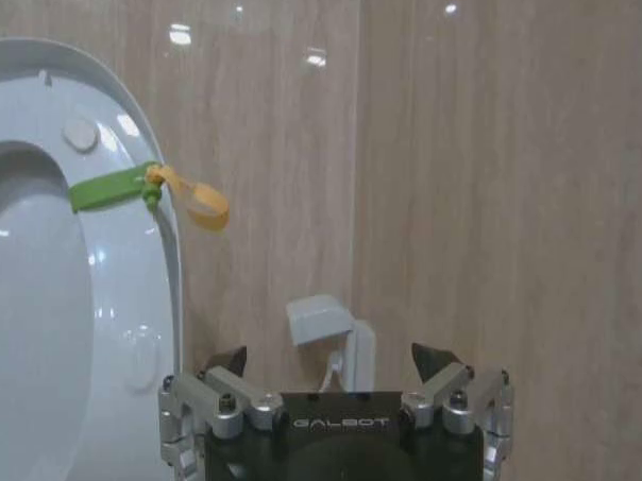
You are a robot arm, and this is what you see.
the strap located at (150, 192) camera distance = 37 centimeters.
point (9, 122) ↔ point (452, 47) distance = 51 centimeters.
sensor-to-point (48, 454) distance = 35 centimeters.
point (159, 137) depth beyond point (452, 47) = 22 centimeters.
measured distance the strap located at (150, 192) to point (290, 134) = 37 centimeters.
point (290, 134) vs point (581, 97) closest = Point (581, 97).
